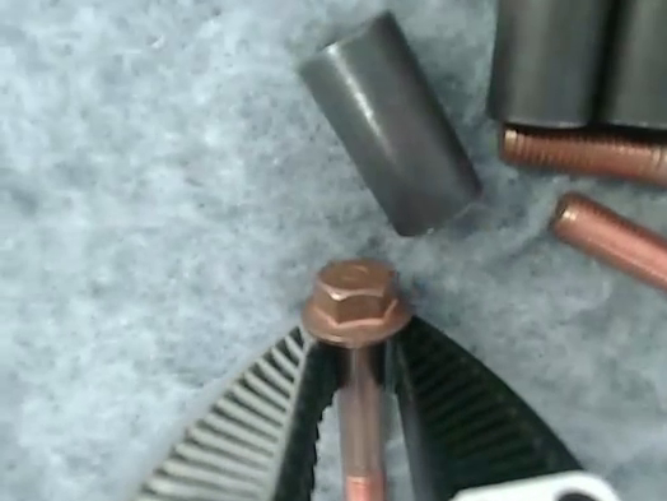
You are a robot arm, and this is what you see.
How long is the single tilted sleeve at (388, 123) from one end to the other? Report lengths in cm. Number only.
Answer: 3.4
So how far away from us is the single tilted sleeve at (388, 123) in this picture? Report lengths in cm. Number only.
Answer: 9.3
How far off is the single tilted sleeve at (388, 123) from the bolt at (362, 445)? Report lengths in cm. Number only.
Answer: 6.8
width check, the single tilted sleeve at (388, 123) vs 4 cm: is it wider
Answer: no
